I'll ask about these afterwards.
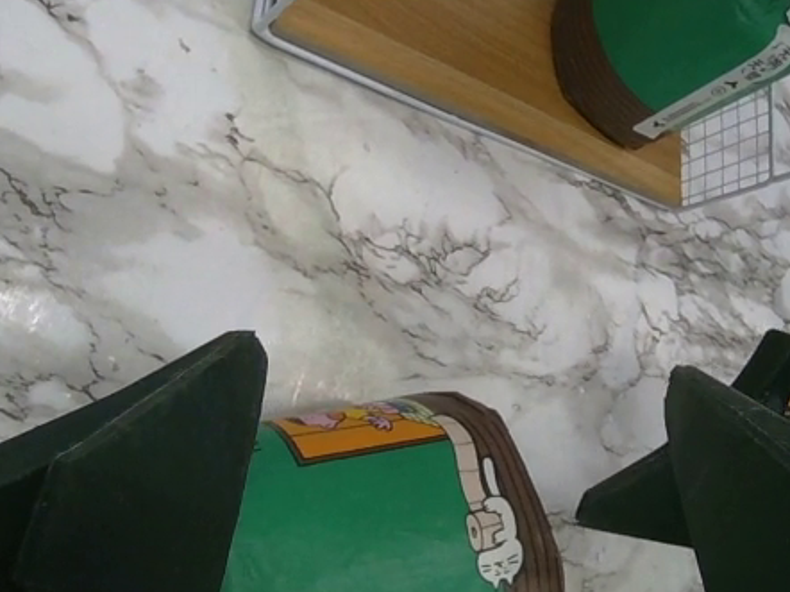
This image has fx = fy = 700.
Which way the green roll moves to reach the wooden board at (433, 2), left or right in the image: left.
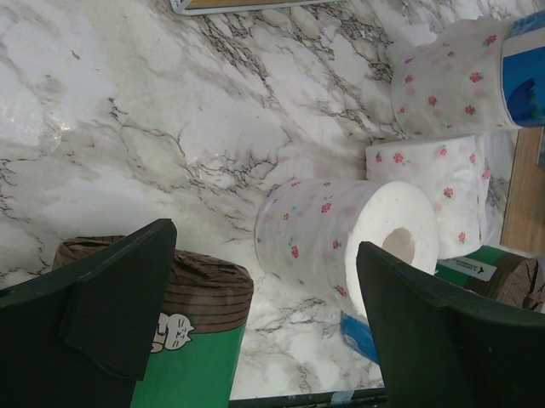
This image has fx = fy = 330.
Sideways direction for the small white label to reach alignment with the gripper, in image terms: left.
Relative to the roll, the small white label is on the right in the image.
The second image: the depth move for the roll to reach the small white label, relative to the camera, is farther
